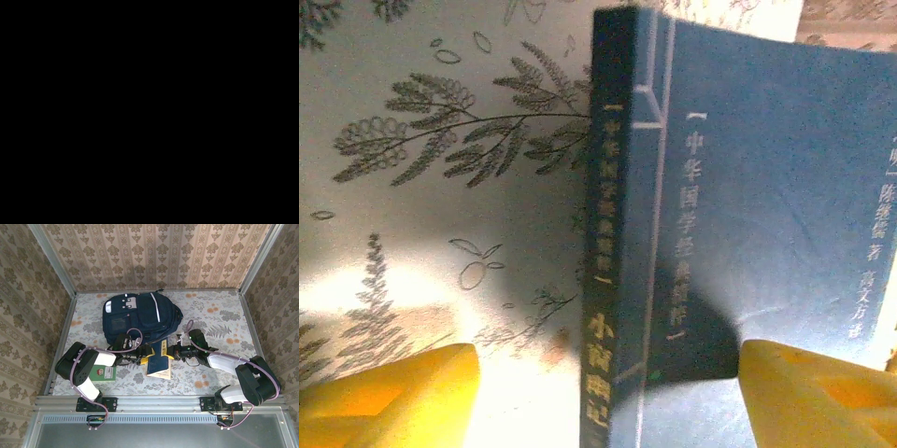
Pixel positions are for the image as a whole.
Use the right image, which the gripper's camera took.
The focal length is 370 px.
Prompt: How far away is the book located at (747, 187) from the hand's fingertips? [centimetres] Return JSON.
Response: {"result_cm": 5.4}

